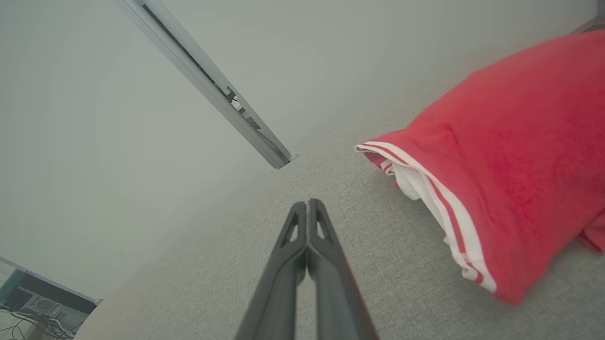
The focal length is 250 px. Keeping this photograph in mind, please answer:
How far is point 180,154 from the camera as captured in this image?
2.361 ft

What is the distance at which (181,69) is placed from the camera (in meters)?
0.620

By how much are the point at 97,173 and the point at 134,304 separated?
1.498 ft

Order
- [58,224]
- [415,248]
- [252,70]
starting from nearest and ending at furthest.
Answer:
[415,248] < [252,70] < [58,224]

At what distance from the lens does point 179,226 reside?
83.7 cm

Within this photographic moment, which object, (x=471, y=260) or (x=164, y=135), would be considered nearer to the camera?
(x=471, y=260)

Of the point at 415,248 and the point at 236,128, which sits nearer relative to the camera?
the point at 415,248

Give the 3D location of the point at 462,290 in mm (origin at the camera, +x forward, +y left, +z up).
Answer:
(160, -107, -81)

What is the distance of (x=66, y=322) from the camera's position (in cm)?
115.9

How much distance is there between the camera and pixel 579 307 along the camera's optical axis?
122 mm

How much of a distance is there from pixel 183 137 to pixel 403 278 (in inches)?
26.58

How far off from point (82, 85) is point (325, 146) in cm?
62.9

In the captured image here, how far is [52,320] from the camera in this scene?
43.90 inches

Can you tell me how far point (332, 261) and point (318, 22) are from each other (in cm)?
64.4

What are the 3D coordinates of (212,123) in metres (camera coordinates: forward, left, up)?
(0.689, 0.244, 0.125)

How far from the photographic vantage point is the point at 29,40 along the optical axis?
0.554 meters

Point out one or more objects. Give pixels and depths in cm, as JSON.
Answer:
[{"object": "red garment", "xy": [519, 161], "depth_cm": 14.4}]

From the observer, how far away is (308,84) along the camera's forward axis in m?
0.666
